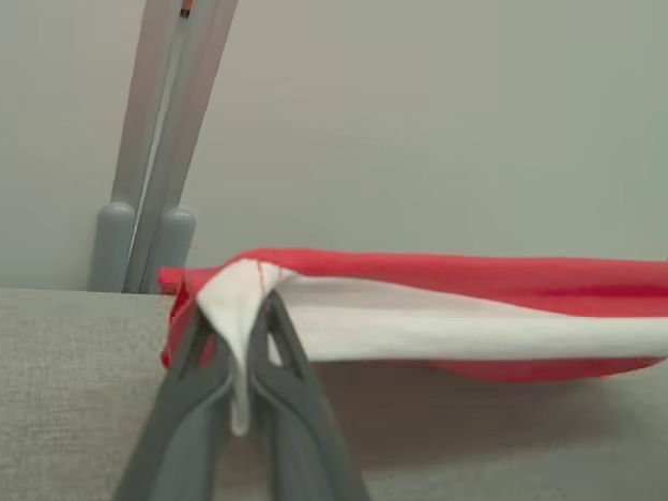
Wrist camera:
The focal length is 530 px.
Q: What is the Euclidean distance between the point at (17, 207) and the point at (277, 229) in m?
A: 0.302 m
Q: What is the Euclidean distance between the point at (653, 458) and the point at (199, 109) in m?
A: 0.442 m
Q: What is the Euclidean distance between the point at (616, 225) and the point at (473, 56) in m?
A: 0.514 m
Q: What depth does the camera see the point at (616, 225) at in m?
A: 0.988 m
